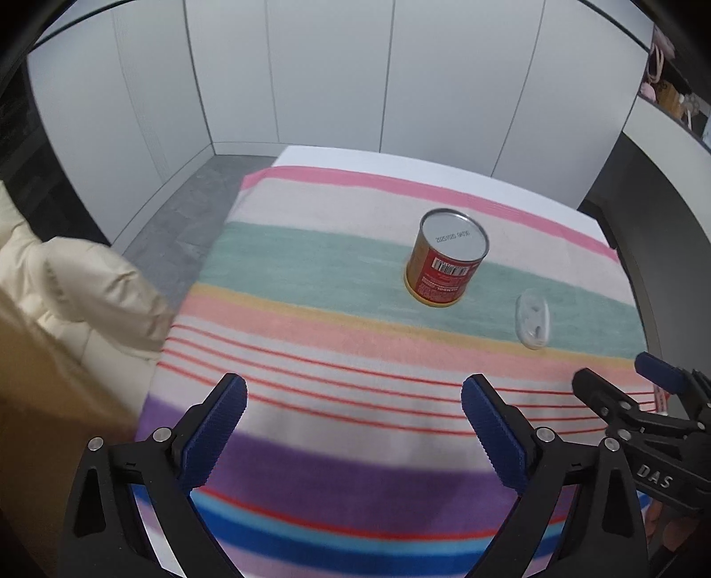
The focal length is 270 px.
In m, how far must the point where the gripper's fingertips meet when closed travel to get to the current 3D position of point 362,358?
0.069

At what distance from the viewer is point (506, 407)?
0.080 m

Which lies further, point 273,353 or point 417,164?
point 417,164

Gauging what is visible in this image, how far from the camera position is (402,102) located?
0.791 m

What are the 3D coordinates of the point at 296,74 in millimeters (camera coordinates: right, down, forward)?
(-224, -879, 771)

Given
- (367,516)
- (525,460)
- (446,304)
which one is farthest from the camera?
(446,304)

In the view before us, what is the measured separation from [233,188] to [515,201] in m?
1.084

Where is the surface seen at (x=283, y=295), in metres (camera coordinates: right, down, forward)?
(-0.059, -0.004, 0.223)

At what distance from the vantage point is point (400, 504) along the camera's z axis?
5.69 inches

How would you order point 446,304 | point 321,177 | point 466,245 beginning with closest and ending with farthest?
point 466,245, point 446,304, point 321,177

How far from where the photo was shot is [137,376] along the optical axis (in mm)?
219

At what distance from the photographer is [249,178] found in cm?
33.0

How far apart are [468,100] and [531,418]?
98.8 centimetres

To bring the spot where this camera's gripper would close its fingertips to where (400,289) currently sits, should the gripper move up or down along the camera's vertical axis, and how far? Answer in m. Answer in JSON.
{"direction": "up", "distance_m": 0.044}

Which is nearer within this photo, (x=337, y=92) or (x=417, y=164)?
(x=417, y=164)

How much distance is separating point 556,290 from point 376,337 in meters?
0.213

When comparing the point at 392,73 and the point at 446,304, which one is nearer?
the point at 446,304

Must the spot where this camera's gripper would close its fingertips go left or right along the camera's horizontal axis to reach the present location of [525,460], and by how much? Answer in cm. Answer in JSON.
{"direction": "right", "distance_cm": 4.9}

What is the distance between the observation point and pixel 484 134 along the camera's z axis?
792 mm

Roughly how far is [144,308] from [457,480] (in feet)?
0.969

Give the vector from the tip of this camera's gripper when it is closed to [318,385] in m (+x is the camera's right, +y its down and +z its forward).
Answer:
(-0.025, 0.026, 0.057)

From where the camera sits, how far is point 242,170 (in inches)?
43.15

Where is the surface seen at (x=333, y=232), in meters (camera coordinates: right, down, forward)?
(-0.021, -0.068, 0.263)

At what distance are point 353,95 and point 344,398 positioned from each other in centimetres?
105.2

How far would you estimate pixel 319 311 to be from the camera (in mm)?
217

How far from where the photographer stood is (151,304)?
0.204 meters

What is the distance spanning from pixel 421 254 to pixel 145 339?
26.6 centimetres
